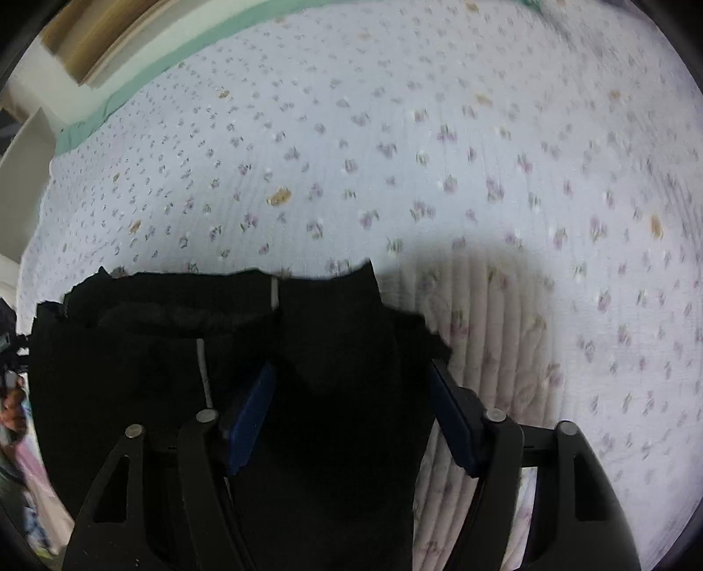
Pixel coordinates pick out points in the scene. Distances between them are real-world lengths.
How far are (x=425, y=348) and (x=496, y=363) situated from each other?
46 mm

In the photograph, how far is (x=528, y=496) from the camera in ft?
0.386

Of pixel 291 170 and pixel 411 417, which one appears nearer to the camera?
pixel 411 417

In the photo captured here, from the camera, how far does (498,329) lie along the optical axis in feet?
0.464

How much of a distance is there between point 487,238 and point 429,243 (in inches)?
1.49

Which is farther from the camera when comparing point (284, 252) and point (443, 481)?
point (284, 252)

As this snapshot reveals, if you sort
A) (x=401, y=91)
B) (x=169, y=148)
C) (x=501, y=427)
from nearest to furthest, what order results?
(x=501, y=427) → (x=401, y=91) → (x=169, y=148)

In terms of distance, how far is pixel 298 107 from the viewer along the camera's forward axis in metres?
0.223

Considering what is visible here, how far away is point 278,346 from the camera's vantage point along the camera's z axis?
142 millimetres

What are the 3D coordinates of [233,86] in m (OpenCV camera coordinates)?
(-0.167, -0.304, 0.273)

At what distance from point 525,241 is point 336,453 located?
0.166 m

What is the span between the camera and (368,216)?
0.176 meters

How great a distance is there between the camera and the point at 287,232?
0.640 ft

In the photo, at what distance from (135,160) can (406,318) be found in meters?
0.508

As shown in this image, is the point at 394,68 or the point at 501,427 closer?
the point at 501,427

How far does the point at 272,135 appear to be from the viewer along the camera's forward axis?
0.737ft

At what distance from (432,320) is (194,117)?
41.6 centimetres

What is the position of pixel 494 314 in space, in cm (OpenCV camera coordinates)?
(8.2, 0.8, 14.3)

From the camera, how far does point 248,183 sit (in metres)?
0.220

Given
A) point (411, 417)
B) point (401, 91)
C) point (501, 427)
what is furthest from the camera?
point (401, 91)

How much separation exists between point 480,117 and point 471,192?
0.256 ft

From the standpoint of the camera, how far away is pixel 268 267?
194mm

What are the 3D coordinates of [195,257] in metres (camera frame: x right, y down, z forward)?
(-0.147, -0.041, 0.226)
